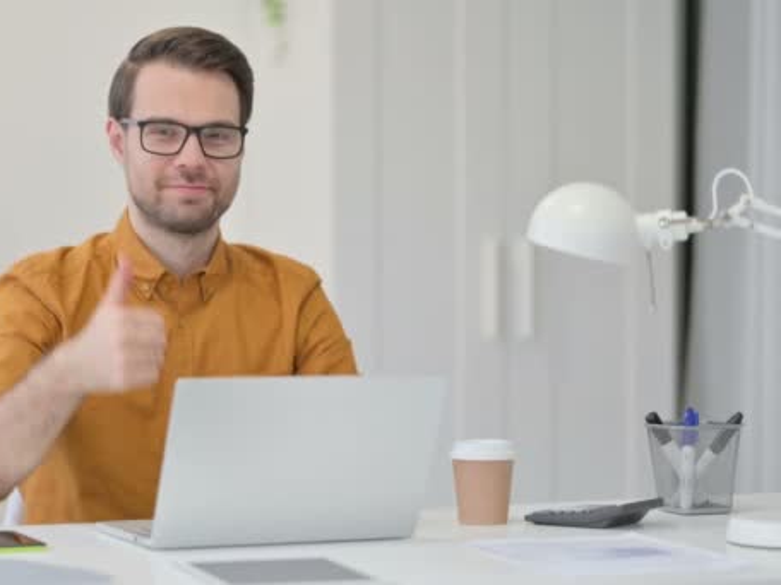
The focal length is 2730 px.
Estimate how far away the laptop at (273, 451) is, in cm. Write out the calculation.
Opposite edges: (102, 525), (416, 520)
Actual size across the line of sight ≈ 34.7 cm
Size in the image = √((416 - 102)² + (525 - 520)²) = 314 px
Depth = focal length × actual size / size in the image = 2730 × 34.7 / 314 = 301.7 cm
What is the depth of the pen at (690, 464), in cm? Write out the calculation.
Opposite edges: (691, 406), (685, 509)
Actual size across the line of sight ≈ 13.9 cm
Size in the image = √((691 - 685)² + (509 - 406)²) = 103 px
Depth = focal length × actual size / size in the image = 2730 × 13.9 / 103 = 368.4 cm
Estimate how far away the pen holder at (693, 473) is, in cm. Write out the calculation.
Opposite edges: (645, 427), (742, 427)
Actual size across the line of sight ≈ 13.1 cm
Size in the image = 742 - 645 = 97 px
Depth = focal length × actual size / size in the image = 2730 × 13.1 / 97 = 368.7 cm
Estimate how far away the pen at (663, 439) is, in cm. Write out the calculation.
Opposite edges: (649, 412), (677, 475)
Actual size across the line of sight ≈ 9.5 cm
Size in the image = √((677 - 649)² + (475 - 412)²) = 69 px
Depth = focal length × actual size / size in the image = 2730 × 9.5 / 69 = 375.9 cm
